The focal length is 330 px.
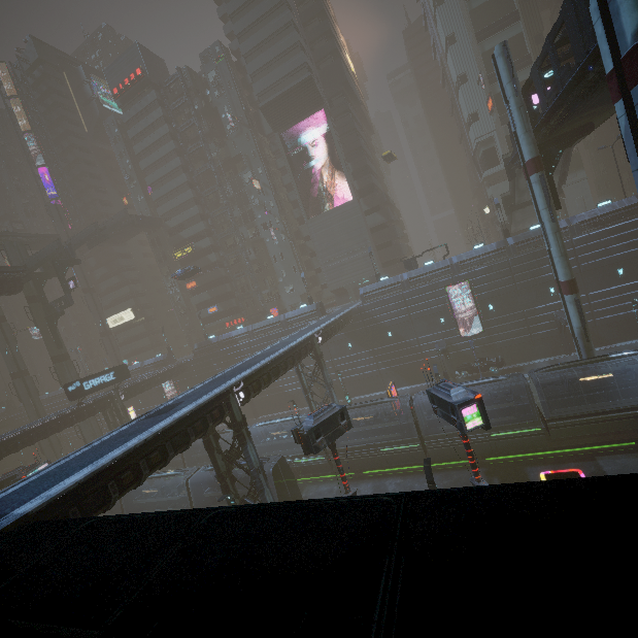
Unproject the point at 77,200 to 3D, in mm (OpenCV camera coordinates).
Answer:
(-52635, -25883, 72730)

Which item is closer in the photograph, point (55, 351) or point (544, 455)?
point (544, 455)

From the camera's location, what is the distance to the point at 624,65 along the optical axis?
10.9 meters

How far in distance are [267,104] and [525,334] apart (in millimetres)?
48437

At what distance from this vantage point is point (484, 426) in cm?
1302

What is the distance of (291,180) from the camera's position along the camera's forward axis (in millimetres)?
54441

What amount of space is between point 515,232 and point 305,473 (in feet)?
132

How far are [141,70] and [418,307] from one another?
63065mm

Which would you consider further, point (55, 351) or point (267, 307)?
point (267, 307)

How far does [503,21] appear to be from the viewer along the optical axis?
4549cm

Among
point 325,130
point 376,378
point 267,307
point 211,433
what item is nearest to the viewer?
point 211,433

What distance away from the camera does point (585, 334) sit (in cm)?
2354

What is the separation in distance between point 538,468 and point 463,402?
49.8ft

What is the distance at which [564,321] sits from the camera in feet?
107

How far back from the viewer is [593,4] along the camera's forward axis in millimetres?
11516

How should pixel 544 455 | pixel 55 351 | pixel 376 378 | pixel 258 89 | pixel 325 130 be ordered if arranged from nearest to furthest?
pixel 544 455 → pixel 376 378 → pixel 55 351 → pixel 258 89 → pixel 325 130

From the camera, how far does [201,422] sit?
16.6m

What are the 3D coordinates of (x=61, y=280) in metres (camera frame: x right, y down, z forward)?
(-34.97, -5.17, 45.23)

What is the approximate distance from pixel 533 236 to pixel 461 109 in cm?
3342

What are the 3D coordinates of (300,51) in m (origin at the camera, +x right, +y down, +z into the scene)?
(-2.63, -38.56, 47.57)

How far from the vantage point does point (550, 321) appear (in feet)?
118

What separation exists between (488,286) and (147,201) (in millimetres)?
63617

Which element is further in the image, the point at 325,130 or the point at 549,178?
the point at 325,130
